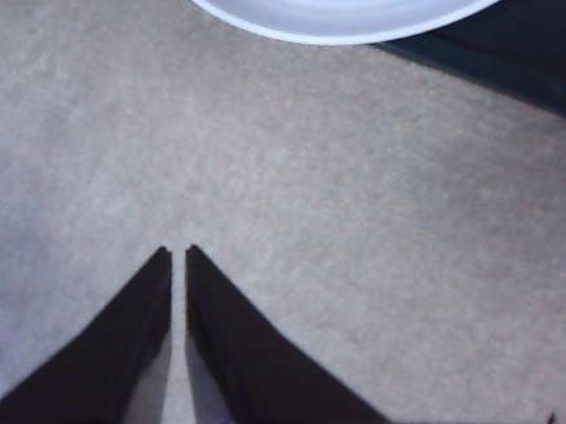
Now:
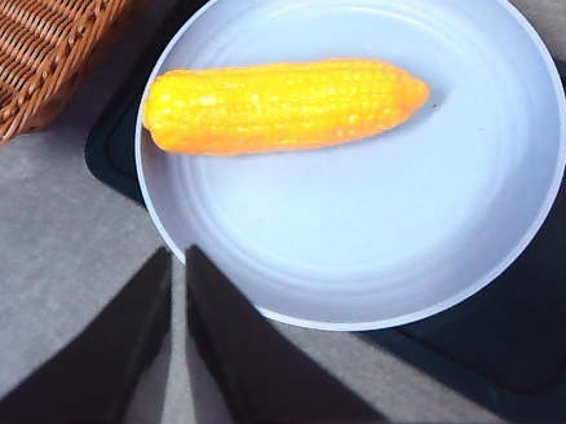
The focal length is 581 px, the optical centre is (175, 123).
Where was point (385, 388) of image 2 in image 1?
[429, 104]
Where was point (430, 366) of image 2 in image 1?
[483, 71]
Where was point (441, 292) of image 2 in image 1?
out of view
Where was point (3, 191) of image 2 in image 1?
out of view
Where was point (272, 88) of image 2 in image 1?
out of view
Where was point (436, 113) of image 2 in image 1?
out of view
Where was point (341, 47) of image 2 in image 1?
out of view
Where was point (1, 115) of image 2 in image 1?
out of view
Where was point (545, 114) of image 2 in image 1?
out of view
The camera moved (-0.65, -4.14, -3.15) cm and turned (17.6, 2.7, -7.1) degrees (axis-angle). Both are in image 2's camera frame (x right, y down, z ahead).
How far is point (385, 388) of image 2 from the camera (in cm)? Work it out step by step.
In image 1: (429, 104)
Lens distortion: small
With the camera's turn undone = (429, 104) rotated by (-17.6, -2.7, 7.1) degrees = (397, 316)
Shift in y = 316 - 388 = -72 px
Pixels from centre = 316 - 123 = 193 px
Depth = (focal length · move down - pixels from centre · move ahead) / shift = (581 · (-4.14) - 193 · (-3.15)) / (-72) = (-2405.34 - (-607.95)) / (-72) = -1797.39 / (-72) = 25.0 cm
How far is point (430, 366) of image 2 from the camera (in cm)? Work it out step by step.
In image 1: (483, 71)
Lens distortion: small
With the camera's turn undone = (483, 71) rotated by (-17.6, -2.7, 7.1) degrees = (450, 288)
Shift in y = 288 - 366 = -78 px
Pixels from centre = 288 - 123 = 165 px
Depth = (focal length · move down - pixels from centre · move ahead) / shift = (581 · (-4.14) - 165 · (-3.15)) / (-78) = (-2405.34 - (-519.75)) / (-78) = -1885.59 / (-78) = 24.2 cm
